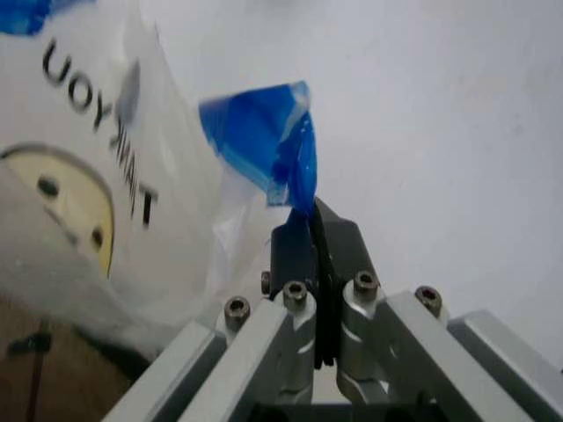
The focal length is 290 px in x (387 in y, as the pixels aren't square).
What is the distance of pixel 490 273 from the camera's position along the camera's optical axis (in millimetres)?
348

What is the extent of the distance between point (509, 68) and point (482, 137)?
0.058 metres

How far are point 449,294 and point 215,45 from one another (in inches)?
15.37

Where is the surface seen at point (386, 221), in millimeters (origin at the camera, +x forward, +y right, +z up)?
(366, 139, -8)

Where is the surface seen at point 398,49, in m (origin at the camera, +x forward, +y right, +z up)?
(0.326, 0.139, 0.141)

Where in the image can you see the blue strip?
(268, 141)

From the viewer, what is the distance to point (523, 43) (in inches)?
11.64

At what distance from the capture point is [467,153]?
1.079 feet

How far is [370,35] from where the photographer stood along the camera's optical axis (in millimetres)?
330

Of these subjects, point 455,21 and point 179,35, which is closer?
point 455,21

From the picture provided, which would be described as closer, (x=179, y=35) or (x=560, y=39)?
(x=560, y=39)

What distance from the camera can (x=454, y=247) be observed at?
35.2cm

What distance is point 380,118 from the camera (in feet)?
1.130

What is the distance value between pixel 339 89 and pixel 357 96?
0.023 metres

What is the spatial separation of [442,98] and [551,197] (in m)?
0.147

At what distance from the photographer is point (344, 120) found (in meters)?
0.355

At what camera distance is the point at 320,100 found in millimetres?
358
